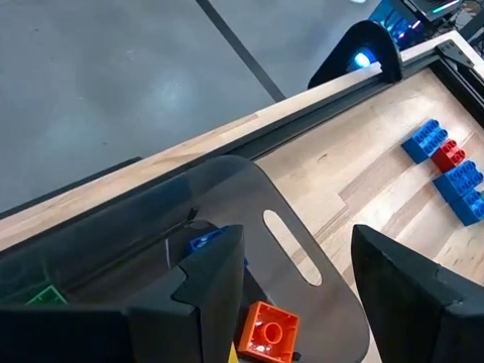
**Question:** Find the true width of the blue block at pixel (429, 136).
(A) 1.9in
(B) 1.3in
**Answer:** B

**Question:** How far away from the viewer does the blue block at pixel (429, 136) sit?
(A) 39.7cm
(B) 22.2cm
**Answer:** A

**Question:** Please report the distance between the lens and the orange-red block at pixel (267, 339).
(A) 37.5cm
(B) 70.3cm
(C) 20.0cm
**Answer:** C

